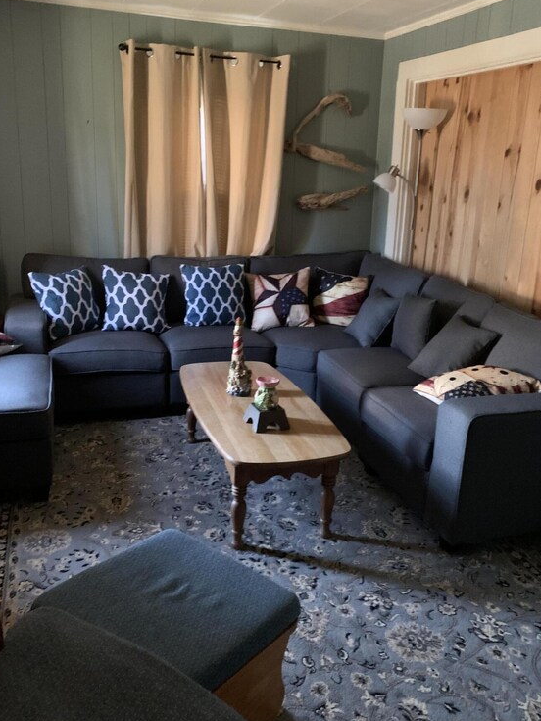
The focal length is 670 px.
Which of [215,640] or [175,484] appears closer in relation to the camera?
[215,640]

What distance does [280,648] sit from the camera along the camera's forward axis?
177 cm

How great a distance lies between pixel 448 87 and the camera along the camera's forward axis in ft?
13.5

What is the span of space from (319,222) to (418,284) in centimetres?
120

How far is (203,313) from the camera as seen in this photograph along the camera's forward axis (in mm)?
4186

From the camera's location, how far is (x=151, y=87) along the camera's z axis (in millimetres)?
4231

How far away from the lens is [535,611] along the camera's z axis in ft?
7.75

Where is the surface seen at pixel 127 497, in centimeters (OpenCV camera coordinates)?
(-64, 61, 302)

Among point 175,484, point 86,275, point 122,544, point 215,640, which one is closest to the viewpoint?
point 215,640

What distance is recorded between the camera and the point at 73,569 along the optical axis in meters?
2.50

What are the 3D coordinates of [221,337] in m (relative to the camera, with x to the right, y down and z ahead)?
(-0.29, -0.13, 3.96)

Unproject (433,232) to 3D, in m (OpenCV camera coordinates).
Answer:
(1.07, -0.84, 4.37)

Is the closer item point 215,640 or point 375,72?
point 215,640

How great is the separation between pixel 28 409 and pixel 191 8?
2.78 meters

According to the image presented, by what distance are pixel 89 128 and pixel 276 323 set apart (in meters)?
1.73

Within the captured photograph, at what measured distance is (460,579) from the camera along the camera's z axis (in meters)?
2.53

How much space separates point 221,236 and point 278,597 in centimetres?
330

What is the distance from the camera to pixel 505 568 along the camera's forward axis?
2599 millimetres

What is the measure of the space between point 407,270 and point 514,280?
2.37 feet

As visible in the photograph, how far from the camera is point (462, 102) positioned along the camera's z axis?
3.98m

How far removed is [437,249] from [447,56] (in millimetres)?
1159

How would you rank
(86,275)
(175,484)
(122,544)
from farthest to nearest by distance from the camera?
(86,275), (175,484), (122,544)

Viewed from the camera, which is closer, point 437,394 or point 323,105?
point 437,394
